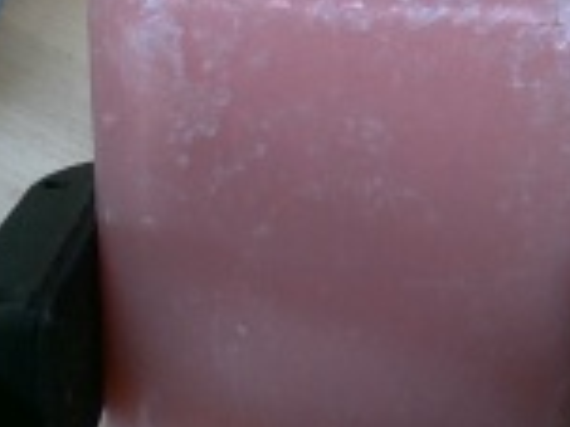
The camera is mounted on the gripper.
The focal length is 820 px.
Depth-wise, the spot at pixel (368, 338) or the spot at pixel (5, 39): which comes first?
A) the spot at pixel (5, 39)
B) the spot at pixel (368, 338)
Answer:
B) the spot at pixel (368, 338)
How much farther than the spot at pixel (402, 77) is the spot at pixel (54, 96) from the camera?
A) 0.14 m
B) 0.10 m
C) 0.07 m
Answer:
A) 0.14 m
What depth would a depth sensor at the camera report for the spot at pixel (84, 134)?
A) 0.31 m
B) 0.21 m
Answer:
B) 0.21 m
